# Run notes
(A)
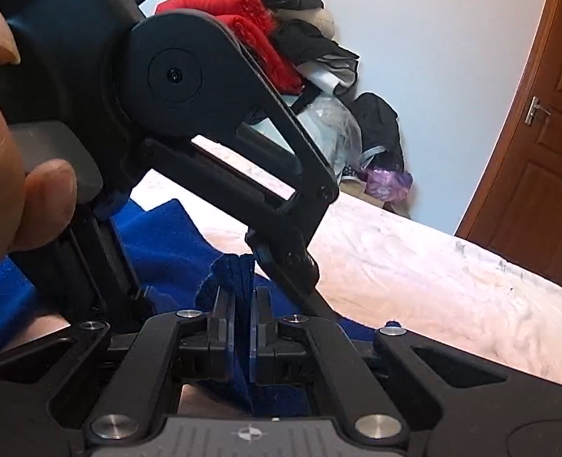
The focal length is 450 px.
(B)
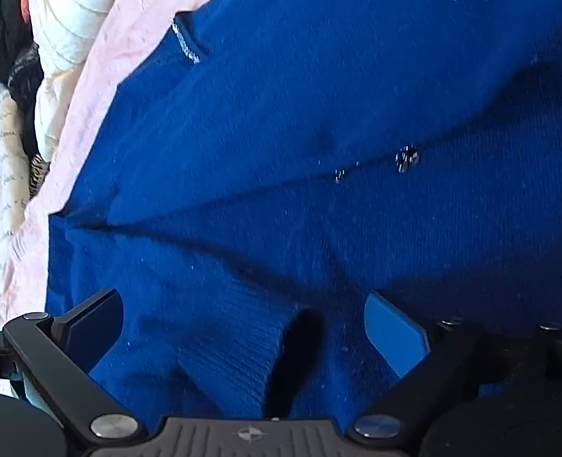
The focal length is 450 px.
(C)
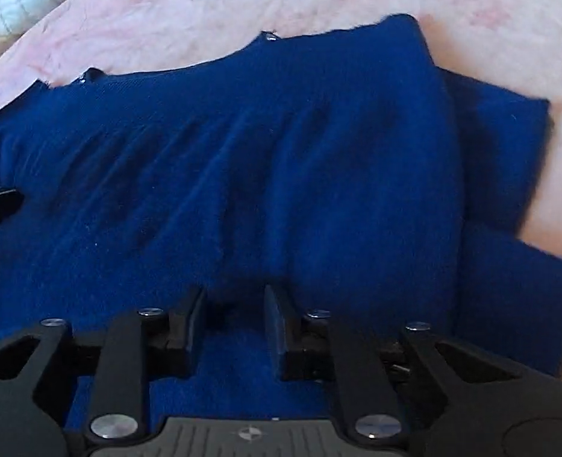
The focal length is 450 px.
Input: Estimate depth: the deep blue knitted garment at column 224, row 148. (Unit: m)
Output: 0.20m
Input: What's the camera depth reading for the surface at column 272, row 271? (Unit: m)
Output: 0.16m
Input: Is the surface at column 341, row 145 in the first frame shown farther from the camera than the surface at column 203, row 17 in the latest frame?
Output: yes
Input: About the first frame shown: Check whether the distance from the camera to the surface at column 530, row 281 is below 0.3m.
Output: no
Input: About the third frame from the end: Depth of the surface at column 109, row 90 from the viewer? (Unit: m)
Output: 0.13m
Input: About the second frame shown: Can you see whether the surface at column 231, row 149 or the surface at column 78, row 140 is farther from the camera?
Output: the surface at column 78, row 140
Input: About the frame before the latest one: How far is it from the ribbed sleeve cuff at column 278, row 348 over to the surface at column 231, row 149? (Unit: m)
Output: 0.11m
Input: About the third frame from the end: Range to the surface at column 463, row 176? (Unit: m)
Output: 2.12m
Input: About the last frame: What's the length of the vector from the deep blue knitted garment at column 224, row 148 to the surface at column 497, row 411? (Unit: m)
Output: 0.17m
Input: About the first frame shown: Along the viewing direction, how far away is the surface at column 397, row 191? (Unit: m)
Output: 1.94m
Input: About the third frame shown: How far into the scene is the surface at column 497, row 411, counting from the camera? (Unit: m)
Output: 0.06m
